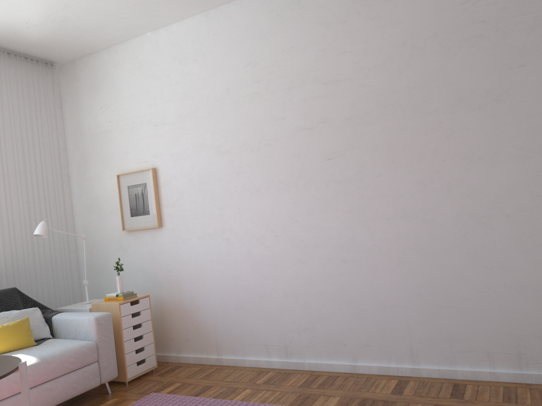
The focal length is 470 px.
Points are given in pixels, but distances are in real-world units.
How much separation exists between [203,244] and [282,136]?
3.75 ft

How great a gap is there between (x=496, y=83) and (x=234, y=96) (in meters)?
1.89

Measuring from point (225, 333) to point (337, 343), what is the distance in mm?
973

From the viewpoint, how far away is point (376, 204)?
3250 millimetres

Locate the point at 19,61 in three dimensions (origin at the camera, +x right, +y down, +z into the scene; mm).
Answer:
(-2258, -1269, 4240)

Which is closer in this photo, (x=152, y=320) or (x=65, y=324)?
(x=65, y=324)

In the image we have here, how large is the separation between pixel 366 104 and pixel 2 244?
314cm

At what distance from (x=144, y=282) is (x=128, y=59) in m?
2.04

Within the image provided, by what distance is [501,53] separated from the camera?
2.87 metres

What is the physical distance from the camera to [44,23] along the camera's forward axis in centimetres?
376

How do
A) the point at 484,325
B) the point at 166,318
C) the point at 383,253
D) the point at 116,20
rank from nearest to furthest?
the point at 484,325
the point at 383,253
the point at 116,20
the point at 166,318

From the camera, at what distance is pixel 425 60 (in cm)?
308

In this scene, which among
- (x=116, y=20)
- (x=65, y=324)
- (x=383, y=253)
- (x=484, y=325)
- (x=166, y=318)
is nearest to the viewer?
(x=484, y=325)

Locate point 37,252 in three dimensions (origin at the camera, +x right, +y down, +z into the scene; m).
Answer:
(-2.08, 0.44, 4.19)

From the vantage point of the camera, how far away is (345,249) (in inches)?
132

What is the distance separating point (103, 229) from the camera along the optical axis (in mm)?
4482

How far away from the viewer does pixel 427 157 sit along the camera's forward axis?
10.1 ft

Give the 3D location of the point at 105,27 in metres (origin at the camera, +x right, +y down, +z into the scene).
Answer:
(-1.38, -1.47, 3.96)

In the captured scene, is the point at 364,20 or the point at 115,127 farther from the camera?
the point at 115,127

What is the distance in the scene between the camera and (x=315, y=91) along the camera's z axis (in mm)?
3443

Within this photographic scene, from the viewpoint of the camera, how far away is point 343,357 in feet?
11.1

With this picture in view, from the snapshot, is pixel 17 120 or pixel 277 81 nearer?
pixel 277 81

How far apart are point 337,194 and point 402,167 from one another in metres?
0.50
